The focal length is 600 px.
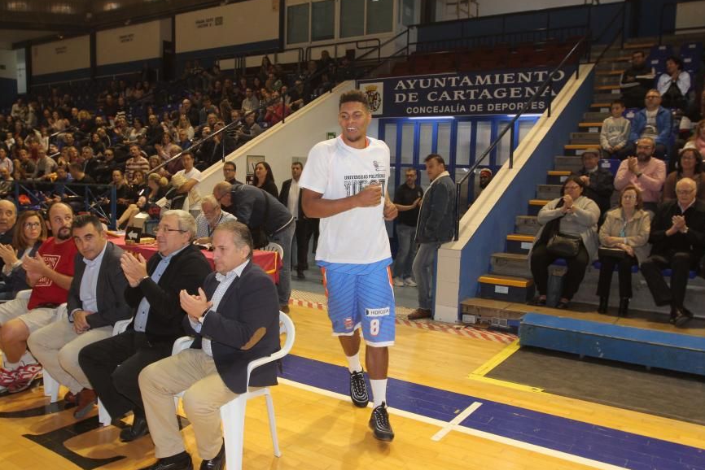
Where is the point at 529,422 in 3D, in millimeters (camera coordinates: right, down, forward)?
(1132, 1201, 3863)

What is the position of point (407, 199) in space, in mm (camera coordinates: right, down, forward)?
(801, -517, 8858)

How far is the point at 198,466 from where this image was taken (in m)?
3.21

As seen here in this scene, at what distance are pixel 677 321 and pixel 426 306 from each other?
2438 millimetres

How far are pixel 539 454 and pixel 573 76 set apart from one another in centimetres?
776

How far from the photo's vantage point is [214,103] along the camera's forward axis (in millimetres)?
15541

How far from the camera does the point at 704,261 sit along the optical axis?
5799 mm

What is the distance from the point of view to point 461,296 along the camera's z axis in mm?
6437

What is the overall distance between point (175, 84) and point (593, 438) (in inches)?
691

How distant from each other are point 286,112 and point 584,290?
745 centimetres

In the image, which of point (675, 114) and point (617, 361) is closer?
point (617, 361)

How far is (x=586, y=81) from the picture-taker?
31.8ft

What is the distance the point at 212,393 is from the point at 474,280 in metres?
4.31

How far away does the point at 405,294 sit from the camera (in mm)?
7973

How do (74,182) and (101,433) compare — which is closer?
(101,433)

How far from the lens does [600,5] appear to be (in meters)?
13.5

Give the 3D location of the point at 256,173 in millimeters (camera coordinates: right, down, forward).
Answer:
(-1171, -745, 7320)

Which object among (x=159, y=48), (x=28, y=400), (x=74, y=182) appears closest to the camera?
(x=28, y=400)

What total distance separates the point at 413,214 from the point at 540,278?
2.67 meters

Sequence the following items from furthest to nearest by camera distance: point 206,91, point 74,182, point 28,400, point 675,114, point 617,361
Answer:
point 206,91
point 74,182
point 675,114
point 617,361
point 28,400

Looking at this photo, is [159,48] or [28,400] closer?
[28,400]

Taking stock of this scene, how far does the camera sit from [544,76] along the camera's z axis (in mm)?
10175

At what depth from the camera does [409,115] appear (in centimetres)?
1166
